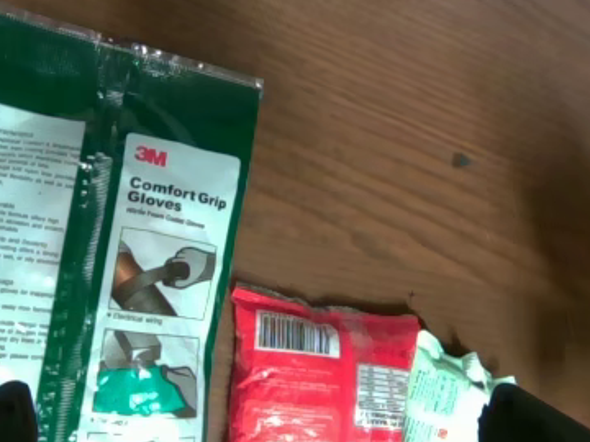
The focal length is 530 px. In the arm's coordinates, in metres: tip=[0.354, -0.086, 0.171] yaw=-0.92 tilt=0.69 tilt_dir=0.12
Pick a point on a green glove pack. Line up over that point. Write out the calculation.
Green glove pack: at (104, 141)
Where the gripper would land: (113, 340)
Error right in the picture ≈ -0.008 m
Error up in the picture ≈ 0.093 m
Picture right, in the arm's axes = (cos(yaw), sin(yaw)) = (cos(-0.92), sin(-0.92)) = (0.606, -0.796)
Picture up, in the arm's axes = (-sin(yaw), cos(yaw)) = (0.796, 0.606)
Move = error right × picture right + error up × picture up = -0.008 × (0.606, -0.796) + 0.093 × (0.796, 0.606) = (0.069, 0.063) m
Target = tip + move = (0.354, -0.086) + (0.069, 0.063) = (0.423, -0.023) m
Length of the move = √(0.069² + 0.063²) = 0.093 m
Lined up already (within 0.02 m)? 0.093 ≥ 0.02, so no
